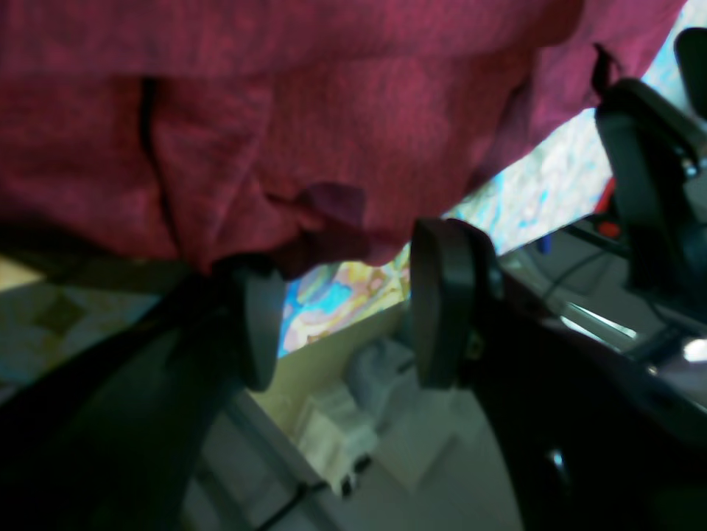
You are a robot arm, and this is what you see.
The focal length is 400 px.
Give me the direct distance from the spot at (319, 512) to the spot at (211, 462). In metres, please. Approx. 0.053 m
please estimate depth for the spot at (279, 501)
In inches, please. Approx. 6.8 in
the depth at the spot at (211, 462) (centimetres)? Approx. 17.8 cm
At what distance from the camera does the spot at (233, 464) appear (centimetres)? Approx. 18.0 cm
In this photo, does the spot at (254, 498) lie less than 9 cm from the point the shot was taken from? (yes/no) No
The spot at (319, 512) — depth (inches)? Approx. 6.9 in
